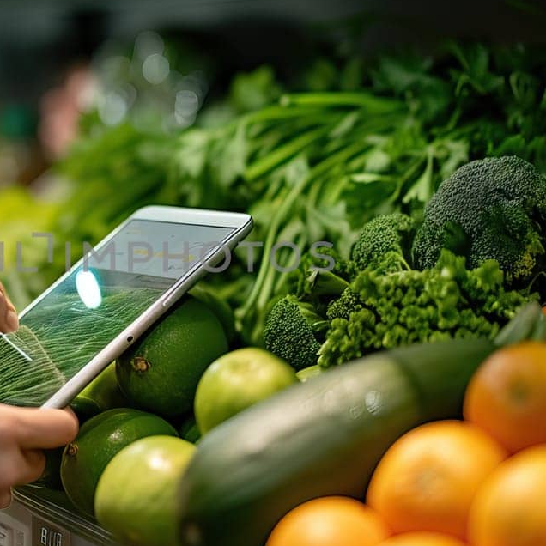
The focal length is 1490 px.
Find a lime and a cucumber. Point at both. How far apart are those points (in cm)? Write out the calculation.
Lime: pixel (144, 493), depth ≈ 80.5 cm
Cucumber: pixel (310, 446), depth ≈ 75.3 cm
Gap across the image ≈ 9.0 cm
Depth gap = 80.5 - 75.3 = 5.2 cm
Distance = √(gap across the image² + depth gap²) = √(9.0² + 5.2²) = 10.4 cm
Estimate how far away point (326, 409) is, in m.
0.765
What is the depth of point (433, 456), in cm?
71.0
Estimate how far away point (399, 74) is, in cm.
114.4
